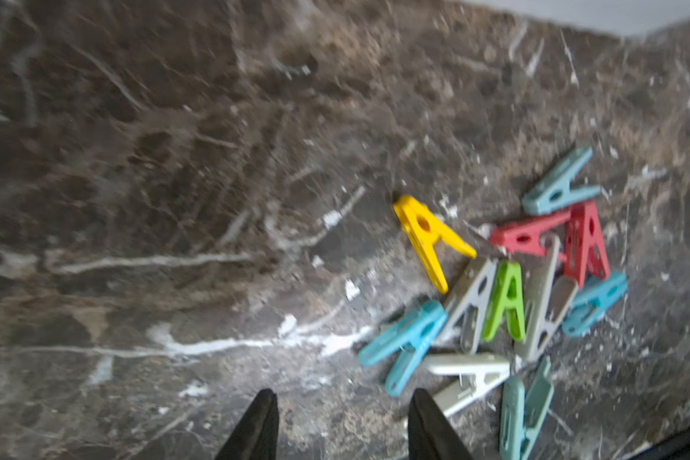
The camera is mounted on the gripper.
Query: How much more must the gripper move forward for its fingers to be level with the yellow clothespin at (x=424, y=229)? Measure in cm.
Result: Something like 8.8 centimetres.
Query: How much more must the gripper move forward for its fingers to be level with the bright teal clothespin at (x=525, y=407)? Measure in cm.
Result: Something like 7.5 centimetres.
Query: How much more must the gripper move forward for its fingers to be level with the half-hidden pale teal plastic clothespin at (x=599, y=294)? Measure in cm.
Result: Something like 10.5 centimetres.
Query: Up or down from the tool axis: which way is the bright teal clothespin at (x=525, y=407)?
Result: In the end effector's frame, pointing straight at the bright teal clothespin at (x=525, y=407) requires the gripper to move down.
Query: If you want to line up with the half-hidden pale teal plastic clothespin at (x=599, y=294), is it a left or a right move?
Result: From what I can see, right.
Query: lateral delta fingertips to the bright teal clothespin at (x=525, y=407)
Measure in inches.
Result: It comes to 5.1 inches to the right.
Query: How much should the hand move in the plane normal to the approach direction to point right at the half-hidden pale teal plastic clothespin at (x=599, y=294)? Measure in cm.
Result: Move the gripper 17.9 centimetres to the right and 3.8 centimetres down.
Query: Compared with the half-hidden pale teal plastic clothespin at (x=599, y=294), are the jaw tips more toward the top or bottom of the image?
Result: The jaw tips are closer to the bottom edge than the half-hidden pale teal plastic clothespin at (x=599, y=294).
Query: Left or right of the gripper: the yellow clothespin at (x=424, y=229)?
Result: Right, that's it.
